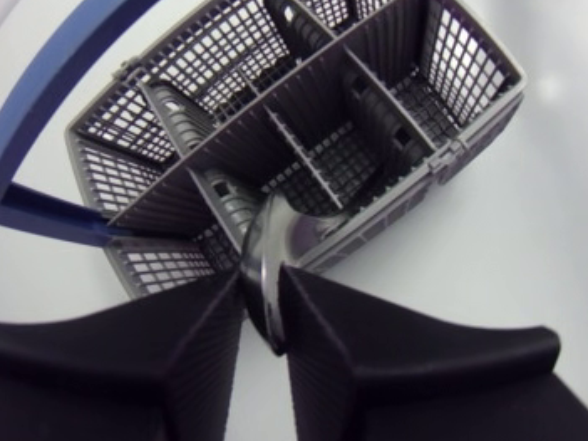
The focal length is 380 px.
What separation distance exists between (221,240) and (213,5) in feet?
0.557

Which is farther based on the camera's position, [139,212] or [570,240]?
[570,240]

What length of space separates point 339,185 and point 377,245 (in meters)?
0.052

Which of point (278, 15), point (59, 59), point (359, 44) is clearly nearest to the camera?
point (59, 59)

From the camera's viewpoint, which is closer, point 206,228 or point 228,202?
point 228,202

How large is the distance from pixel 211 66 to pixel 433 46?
146 millimetres

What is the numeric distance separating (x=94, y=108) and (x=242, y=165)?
98 millimetres

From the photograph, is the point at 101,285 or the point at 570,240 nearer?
the point at 570,240

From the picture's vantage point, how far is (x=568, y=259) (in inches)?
9.18

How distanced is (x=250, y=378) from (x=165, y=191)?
167mm

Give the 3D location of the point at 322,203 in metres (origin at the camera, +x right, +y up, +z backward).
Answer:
(0.021, 0.012, -0.273)

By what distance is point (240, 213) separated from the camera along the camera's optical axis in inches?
7.80

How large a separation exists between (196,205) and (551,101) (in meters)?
0.283

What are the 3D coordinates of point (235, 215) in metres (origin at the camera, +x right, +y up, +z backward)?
(-0.031, 0.002, -0.197)

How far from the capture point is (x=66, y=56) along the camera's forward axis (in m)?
0.078

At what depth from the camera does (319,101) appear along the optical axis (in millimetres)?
215

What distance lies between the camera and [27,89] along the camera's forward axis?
3.20 inches

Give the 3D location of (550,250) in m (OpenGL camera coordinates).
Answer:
(0.192, -0.028, -0.238)

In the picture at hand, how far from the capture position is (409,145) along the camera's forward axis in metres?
0.187

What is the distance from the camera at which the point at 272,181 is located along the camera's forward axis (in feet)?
0.909

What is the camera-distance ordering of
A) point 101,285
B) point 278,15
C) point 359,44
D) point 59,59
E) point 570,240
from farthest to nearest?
1. point 101,285
2. point 570,240
3. point 278,15
4. point 359,44
5. point 59,59

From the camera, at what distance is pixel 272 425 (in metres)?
0.275

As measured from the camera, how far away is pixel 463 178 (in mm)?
258
